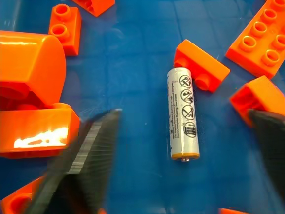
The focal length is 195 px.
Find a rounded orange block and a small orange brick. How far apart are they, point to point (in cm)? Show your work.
Rounded orange block: pixel (31, 60), depth ≈ 8.4 cm
Small orange brick: pixel (201, 66), depth ≈ 11.4 cm
Gap across the image ≈ 8.1 cm
Depth gap = 11.4 − 8.4 = 3.0 cm
Straight-line distance = √(gap across the image² + depth gap²) = √(8.1² + 3.0²) = 8.6 cm
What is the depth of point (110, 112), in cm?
9.0
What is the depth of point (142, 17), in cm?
14.8
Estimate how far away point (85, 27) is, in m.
0.139
